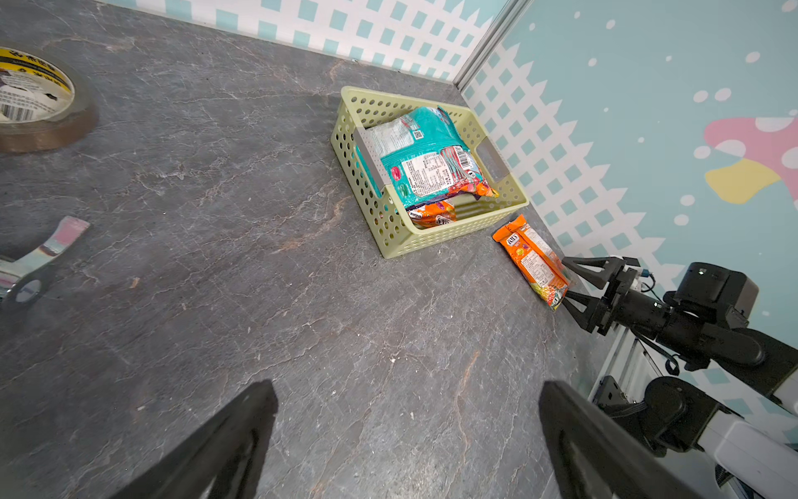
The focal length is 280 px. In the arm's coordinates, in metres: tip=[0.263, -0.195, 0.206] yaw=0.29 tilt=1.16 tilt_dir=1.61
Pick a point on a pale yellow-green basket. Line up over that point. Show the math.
Pale yellow-green basket: pixel (367, 108)
Going straight down, the gripper lands at: (286, 434)
Offset right in the image: about 0.013 m
Offset up in the image: about 0.363 m
Image right, in the arm's axes = (cos(yaw), sin(yaw)) = (cos(0.29), sin(0.29)) = (0.958, 0.286)
Image up, in the arm's axes = (-sin(yaw), cos(yaw)) = (-0.286, 0.958)
Move = offset right * image right + offset up * image up = 0.013 * (0.958, 0.286) + 0.363 * (-0.286, 0.958) = (-0.091, 0.351) m
Goal = tip + move = (0.263, -0.195) + (-0.091, 0.351) = (0.172, 0.156) m
Length of the move = sqrt((-0.091)^2 + 0.351^2) = 0.363 m
Lined up already (within 0.02 m)? 0.363 >= 0.02, so no
